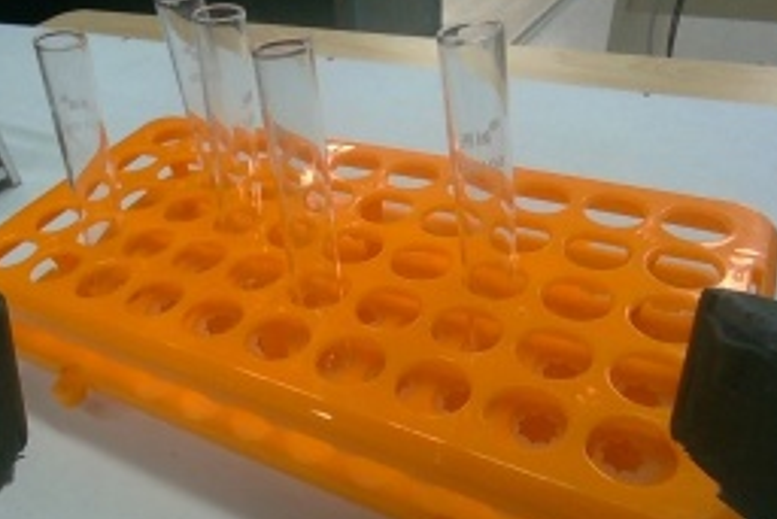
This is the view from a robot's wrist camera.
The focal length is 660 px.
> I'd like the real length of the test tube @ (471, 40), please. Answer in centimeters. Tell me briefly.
The length of the test tube @ (471, 40) is about 7.2 cm.
